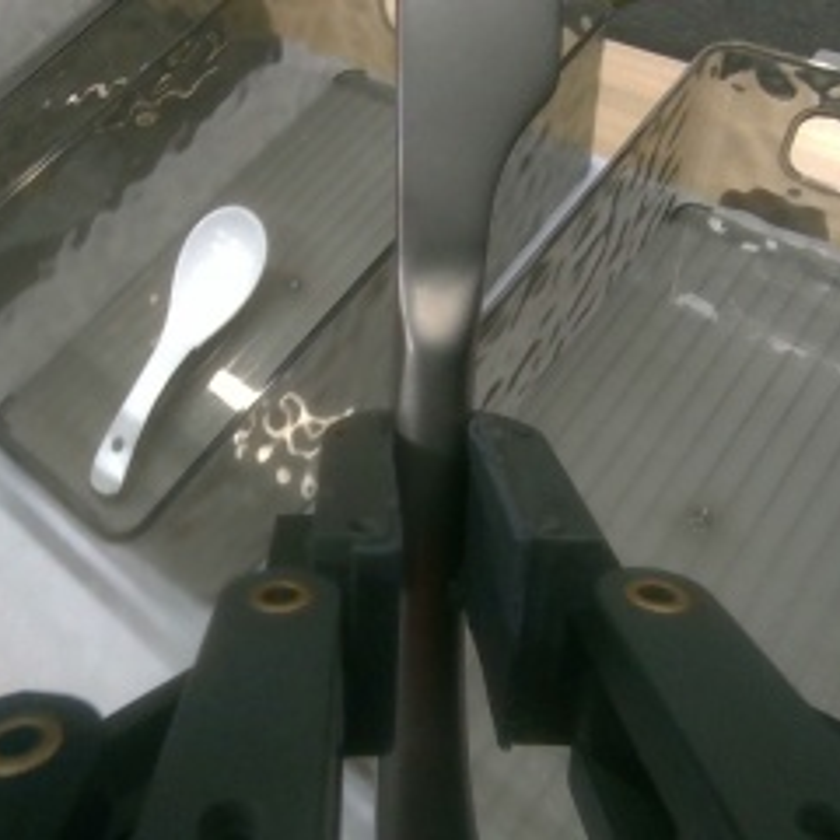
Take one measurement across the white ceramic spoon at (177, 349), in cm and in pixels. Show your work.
Actual span ≈ 13.5 cm
Endpoints: (104, 495), (247, 211)
Apparent span = √((247 - 104)² + (495 - 211)²) = 318 px
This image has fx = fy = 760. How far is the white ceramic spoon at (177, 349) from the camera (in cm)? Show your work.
Depth = focal length · actual span / apparent span = 760 · 13.5 / 318 = 32.3 cm
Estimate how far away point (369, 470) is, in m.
0.081
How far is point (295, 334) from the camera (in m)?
0.328
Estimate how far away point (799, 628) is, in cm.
23.7
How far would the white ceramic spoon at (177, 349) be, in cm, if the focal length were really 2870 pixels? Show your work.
Depth = focal length · actual span / apparent span = 2870 · 13.5 / 318 = 121.8 cm
